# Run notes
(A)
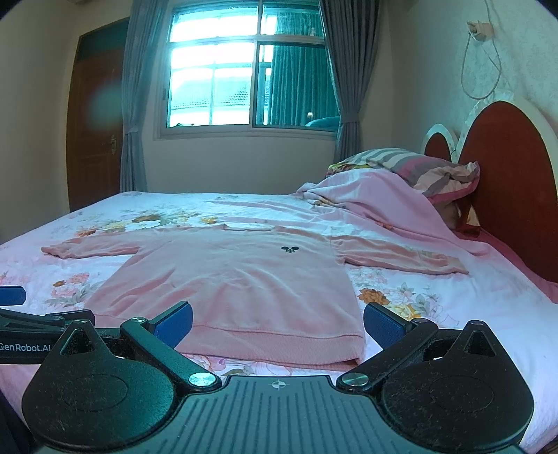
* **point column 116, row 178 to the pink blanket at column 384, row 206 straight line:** 7.4 feet
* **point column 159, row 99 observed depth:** 6.2 feet
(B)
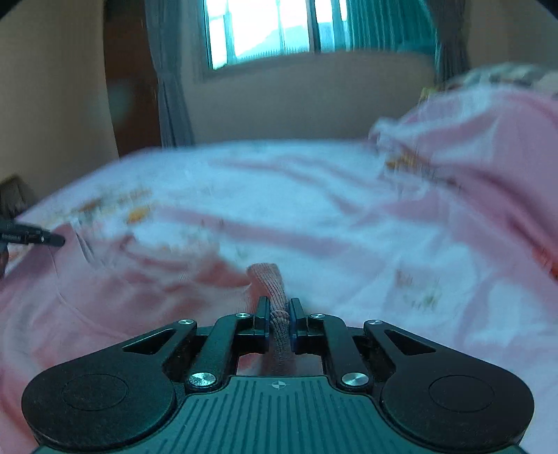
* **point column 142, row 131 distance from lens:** 6.1 feet
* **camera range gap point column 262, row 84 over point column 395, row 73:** 1.0 feet
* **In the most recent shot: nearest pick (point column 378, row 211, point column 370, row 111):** point column 378, row 211
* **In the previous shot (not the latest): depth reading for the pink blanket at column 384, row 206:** 2.9 feet
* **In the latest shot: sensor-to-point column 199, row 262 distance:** 0.9 feet
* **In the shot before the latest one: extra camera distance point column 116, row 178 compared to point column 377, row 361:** 6.4 feet
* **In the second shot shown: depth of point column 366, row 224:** 1.0 feet
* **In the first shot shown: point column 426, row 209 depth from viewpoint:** 2.7 feet
